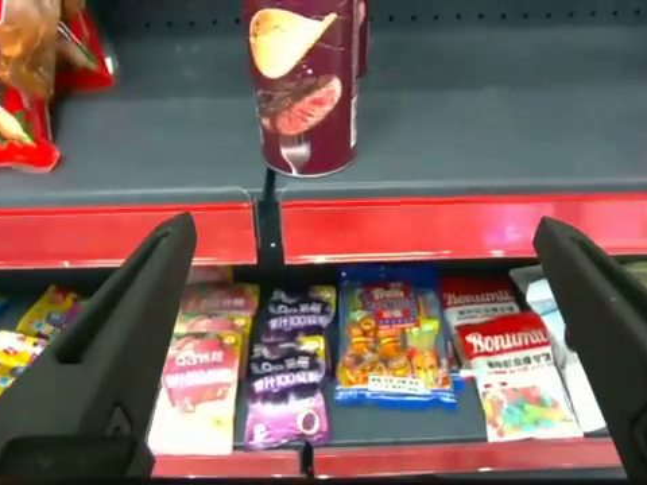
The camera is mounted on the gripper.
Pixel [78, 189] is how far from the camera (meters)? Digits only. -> 0.294
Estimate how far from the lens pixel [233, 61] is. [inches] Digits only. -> 17.3
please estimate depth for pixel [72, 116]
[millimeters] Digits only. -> 374
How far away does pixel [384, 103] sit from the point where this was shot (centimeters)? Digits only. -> 36.6
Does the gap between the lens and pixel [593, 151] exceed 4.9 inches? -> Yep.
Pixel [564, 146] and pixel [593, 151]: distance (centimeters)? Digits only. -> 1.9
